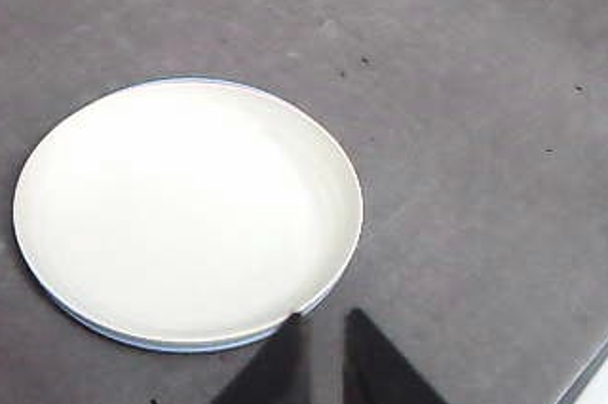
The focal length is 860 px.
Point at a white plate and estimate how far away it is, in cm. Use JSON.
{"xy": [189, 213], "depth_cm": 53.3}
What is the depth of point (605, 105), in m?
0.654
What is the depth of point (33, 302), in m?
0.487
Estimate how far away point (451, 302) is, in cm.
52.3
